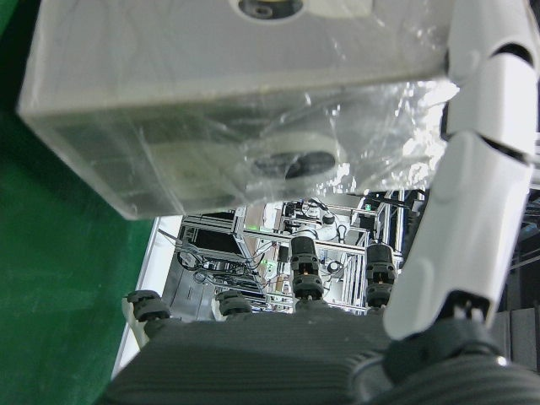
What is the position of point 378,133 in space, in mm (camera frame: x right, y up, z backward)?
(36, 24, -132)

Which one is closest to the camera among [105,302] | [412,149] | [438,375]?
[438,375]

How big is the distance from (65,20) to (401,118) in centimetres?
11.0

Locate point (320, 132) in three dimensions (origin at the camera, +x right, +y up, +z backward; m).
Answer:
(0.016, 0.024, -0.130)

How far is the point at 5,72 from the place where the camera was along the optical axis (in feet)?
0.395

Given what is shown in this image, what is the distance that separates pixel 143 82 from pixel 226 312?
134 mm

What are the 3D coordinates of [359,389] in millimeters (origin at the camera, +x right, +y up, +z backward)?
(18, -37, -79)

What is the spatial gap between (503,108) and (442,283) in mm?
39

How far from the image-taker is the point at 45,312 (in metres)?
0.156

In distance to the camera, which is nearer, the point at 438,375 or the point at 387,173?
the point at 438,375

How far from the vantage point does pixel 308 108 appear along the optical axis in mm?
118

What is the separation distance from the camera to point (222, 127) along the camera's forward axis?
0.124 m

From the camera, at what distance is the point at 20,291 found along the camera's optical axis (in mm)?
138

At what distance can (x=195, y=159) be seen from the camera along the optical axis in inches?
5.42

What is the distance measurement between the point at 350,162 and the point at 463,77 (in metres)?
0.061

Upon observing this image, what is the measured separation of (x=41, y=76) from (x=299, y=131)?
79mm

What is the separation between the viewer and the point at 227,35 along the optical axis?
118 millimetres

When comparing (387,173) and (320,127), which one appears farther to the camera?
(387,173)

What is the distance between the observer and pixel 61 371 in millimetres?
186

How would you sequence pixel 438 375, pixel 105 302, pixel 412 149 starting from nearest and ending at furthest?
pixel 438 375
pixel 412 149
pixel 105 302

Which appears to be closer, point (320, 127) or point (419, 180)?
point (320, 127)

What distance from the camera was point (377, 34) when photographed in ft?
0.375

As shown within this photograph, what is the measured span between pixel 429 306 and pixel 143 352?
0.210 feet
